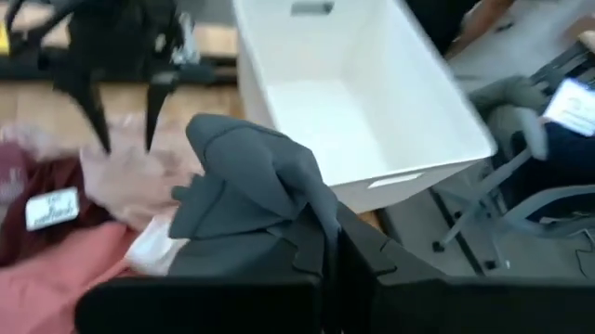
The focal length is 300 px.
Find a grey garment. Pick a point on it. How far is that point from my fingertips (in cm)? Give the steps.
Where the fingertips would meet: pixel (326, 219), depth ≈ 10.9 cm
Grey garment: pixel (258, 185), depth ≈ 10.0 cm
Forward = object depth - fingertip depth = 10.0 - 10.9 = -0.9 cm
Right of the fingertips ≈ -2.3 cm
Down from the fingertips ≈ -1.3 cm
Total distance = √(forward² + right² + down²) = √((-0.9)² + (-2.3)² + (-1.3)²) = 2.8 cm
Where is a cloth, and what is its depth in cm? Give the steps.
Location: (57, 174)
Edge pixels: (27, 182), (56, 243)
Apparent span = √((56 - 27)² + (243 - 182)²) = 68 px
True span ≈ 8.0 cm
Distance = focal length × true span / apparent span = 300 × 8.0 / 68 = 35.3 cm
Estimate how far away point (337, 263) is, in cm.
8.7
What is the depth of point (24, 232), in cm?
34.3
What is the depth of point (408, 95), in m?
0.54
